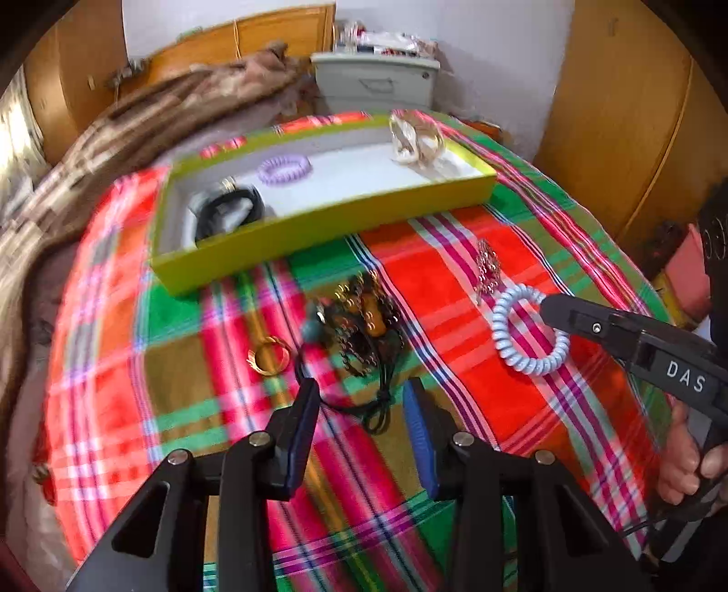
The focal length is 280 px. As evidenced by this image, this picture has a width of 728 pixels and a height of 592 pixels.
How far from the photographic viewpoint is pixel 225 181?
0.238 m

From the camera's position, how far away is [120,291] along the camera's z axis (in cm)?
16.1

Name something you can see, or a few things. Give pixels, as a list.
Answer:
- black band (228, 214)
- gold ring (269, 355)
- tangled beaded necklace (364, 324)

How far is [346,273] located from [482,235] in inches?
4.53

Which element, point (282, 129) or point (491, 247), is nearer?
point (491, 247)

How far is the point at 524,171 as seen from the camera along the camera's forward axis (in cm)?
27.8

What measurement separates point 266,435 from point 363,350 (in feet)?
0.220

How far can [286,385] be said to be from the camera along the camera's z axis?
0.134m

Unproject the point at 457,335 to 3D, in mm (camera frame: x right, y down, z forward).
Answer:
(55, 13, 152)

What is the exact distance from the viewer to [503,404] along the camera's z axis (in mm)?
127

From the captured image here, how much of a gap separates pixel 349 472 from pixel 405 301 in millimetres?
98

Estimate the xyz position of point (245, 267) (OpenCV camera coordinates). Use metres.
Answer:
(-0.075, -0.030, 0.171)

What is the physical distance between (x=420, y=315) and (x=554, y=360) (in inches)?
3.26

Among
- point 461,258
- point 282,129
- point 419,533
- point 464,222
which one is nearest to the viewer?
point 419,533

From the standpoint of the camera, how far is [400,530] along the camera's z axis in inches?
3.76

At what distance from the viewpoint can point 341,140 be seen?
0.265m

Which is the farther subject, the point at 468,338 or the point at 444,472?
the point at 468,338

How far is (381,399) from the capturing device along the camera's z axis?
129 mm
